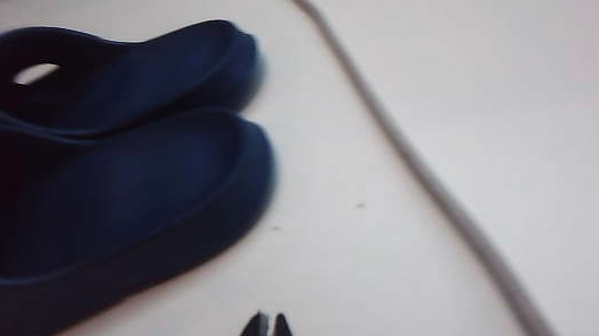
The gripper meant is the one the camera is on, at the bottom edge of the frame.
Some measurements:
**Question:** fingers to the slipper at [109, 87] how far
Tell me briefly.
**Answer:** 28.4 cm.

